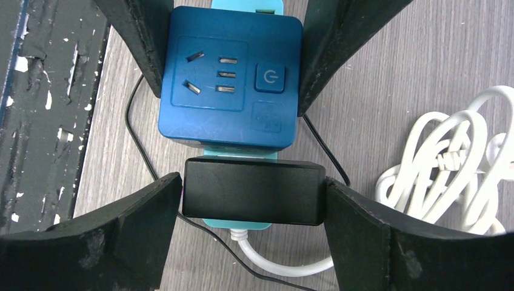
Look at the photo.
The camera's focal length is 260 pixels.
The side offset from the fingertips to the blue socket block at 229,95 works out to 0.3 in to the left.
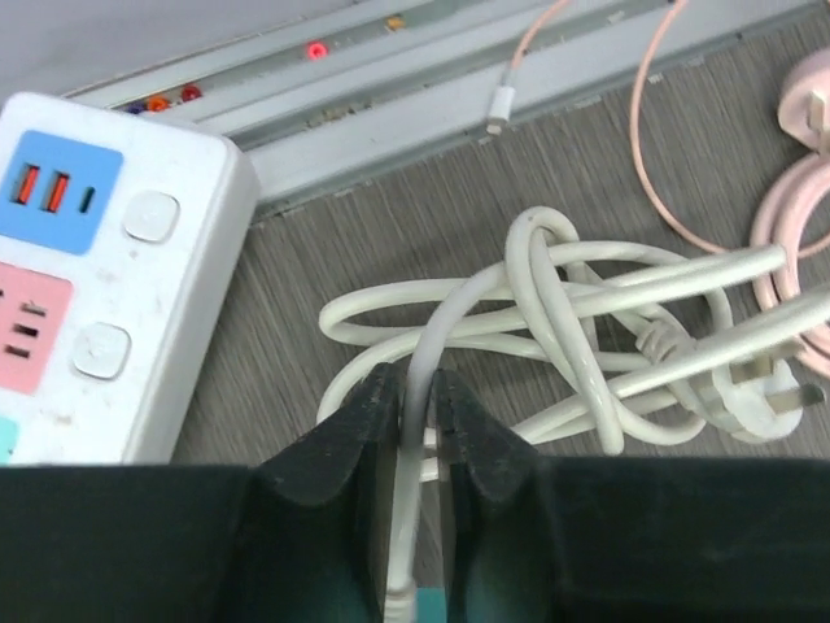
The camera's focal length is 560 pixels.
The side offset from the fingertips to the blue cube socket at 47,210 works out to 4.3 in to the left.
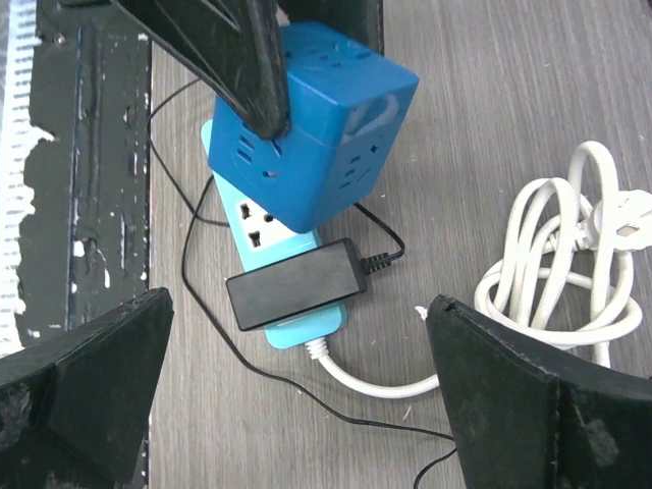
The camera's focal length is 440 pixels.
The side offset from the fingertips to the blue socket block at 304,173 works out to 0.1 in to the right.
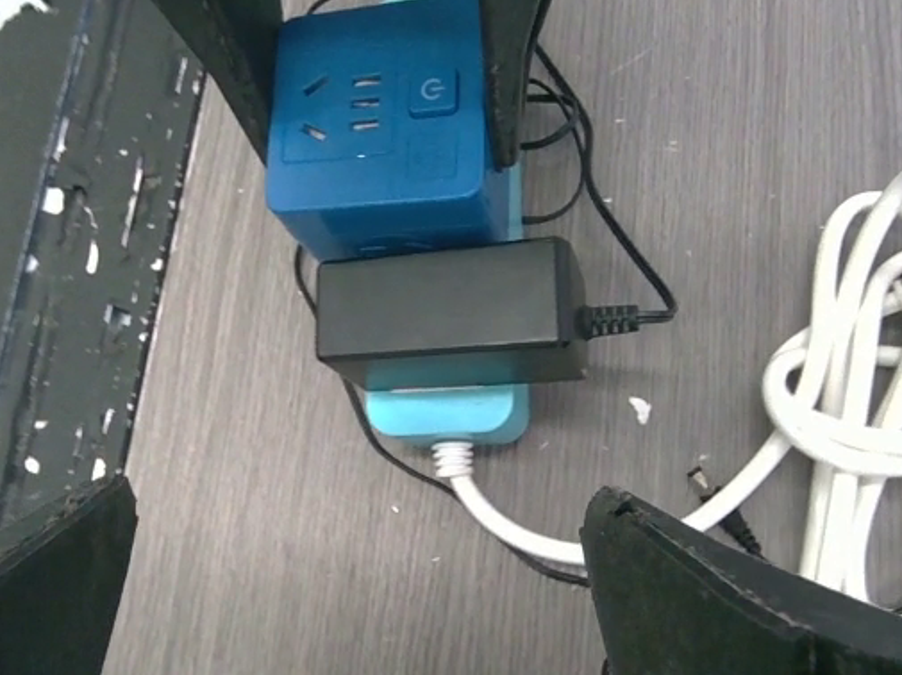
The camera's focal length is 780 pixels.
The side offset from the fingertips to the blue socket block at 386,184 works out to 0.3 in to the right.
